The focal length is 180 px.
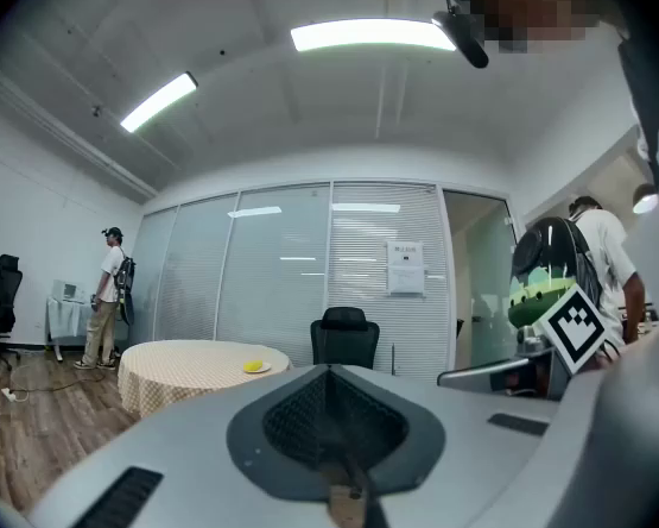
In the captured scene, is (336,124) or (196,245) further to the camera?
(336,124)

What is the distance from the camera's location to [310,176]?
6.124ft

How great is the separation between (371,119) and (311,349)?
9.051 feet

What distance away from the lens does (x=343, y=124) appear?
203.0 cm

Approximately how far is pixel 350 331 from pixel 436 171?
6.206 feet

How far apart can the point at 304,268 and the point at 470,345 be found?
1.684m

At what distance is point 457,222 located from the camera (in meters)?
1.611

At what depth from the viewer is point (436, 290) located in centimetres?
141.7

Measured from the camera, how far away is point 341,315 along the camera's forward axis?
127.7 cm

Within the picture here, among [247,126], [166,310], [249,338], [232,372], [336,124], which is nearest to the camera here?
[232,372]

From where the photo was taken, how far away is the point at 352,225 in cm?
165.9

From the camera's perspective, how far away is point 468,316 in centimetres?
136.5

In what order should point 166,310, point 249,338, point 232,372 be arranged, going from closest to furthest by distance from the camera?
point 232,372 → point 249,338 → point 166,310

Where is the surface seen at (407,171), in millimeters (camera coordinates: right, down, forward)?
(840, -998, 1764)

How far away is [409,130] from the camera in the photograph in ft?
6.284

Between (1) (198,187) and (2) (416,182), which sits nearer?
(2) (416,182)

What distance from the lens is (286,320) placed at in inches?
58.41

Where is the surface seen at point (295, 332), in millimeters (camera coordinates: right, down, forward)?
(-294, 584, 1448)

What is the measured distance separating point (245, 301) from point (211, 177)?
182.4 centimetres

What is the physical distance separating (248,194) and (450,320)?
7.912 ft

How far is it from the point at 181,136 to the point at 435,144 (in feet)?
11.843

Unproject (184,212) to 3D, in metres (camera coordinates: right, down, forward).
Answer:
(-1.954, -0.743, 2.007)

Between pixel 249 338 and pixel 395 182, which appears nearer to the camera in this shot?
pixel 249 338
